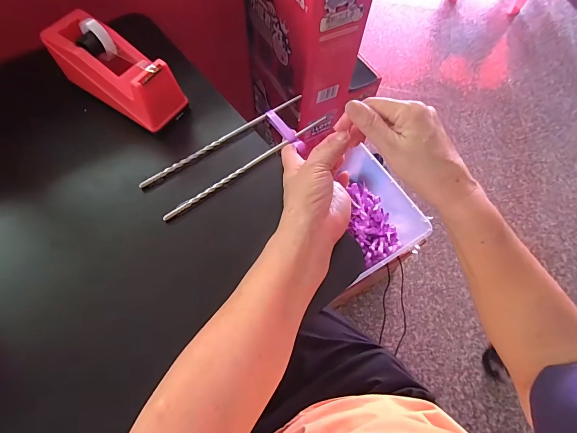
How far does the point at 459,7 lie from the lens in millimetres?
1955

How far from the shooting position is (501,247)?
0.28 meters

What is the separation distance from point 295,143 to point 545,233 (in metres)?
1.29

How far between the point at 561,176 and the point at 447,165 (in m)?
1.51

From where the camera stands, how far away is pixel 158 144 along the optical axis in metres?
0.42

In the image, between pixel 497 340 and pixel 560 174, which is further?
pixel 560 174

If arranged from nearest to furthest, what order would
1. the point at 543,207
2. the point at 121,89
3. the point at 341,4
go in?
the point at 121,89 < the point at 341,4 < the point at 543,207

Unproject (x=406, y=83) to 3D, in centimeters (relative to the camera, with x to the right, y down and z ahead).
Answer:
(57.7, -64.9, 160.3)

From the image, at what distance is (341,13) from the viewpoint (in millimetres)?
470

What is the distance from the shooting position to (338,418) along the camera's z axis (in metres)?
0.40

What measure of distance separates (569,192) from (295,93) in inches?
54.08

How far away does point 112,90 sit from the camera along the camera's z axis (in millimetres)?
371

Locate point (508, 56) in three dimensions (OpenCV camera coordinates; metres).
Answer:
(1.282, -0.929, 1.914)

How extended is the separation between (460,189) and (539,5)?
260.0 cm

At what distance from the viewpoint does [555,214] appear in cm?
130.5

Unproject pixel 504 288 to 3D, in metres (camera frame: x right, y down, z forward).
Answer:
(0.200, 0.066, 0.303)

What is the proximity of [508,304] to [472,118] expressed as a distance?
145.6 centimetres

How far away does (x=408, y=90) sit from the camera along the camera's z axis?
1.58m

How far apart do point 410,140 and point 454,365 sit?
0.99m

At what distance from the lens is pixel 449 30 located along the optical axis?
184.3 centimetres

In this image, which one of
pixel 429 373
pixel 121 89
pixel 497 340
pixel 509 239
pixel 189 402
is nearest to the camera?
pixel 189 402

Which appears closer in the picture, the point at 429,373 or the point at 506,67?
the point at 429,373

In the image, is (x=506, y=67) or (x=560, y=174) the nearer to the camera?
(x=560, y=174)
